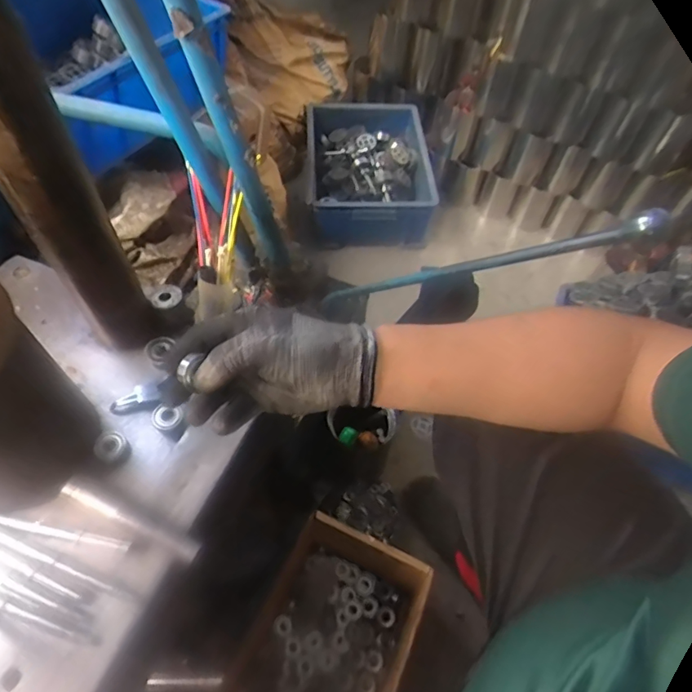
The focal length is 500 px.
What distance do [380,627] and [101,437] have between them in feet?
1.64

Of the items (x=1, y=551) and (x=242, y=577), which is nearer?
(x=1, y=551)

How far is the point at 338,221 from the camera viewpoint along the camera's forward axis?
3.710 feet

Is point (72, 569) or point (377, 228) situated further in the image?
point (377, 228)

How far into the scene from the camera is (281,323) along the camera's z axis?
37.9 cm

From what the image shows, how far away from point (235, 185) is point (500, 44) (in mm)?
734

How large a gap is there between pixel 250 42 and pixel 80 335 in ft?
3.27

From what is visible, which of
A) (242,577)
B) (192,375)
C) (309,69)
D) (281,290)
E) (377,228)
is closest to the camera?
(192,375)

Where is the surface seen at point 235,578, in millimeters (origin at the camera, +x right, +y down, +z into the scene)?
(-170, 358, 772)

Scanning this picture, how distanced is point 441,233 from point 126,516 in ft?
3.21

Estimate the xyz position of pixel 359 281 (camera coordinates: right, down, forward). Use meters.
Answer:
(0.033, -0.157, 1.227)

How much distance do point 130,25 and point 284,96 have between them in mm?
915

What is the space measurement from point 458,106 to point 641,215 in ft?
1.70

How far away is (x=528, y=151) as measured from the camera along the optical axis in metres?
1.06

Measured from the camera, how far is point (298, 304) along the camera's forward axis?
0.71 meters

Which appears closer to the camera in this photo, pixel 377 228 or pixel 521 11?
pixel 521 11

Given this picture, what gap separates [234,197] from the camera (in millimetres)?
579

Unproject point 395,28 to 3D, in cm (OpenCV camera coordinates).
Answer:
(11.7, -75.3, 119.3)

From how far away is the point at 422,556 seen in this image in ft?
2.73

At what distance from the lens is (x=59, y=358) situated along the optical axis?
0.55 metres

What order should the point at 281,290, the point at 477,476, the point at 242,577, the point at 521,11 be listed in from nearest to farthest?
the point at 477,476 → the point at 281,290 → the point at 242,577 → the point at 521,11

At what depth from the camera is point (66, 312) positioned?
0.58 meters

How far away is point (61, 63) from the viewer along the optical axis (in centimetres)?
83.3
